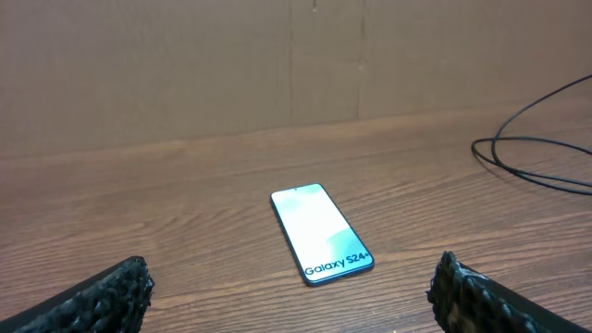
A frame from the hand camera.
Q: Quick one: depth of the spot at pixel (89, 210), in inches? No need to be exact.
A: ~16 inches.
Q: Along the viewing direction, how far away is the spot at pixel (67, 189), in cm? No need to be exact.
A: ~45 centimeters.
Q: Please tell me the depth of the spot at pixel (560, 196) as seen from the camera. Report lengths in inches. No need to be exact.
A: ~16 inches.
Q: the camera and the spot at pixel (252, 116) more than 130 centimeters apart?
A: Nope.
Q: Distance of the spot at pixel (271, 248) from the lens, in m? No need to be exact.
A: ~0.33 meters.
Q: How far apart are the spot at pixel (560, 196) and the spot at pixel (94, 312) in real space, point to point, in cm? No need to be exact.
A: ~52 centimeters.
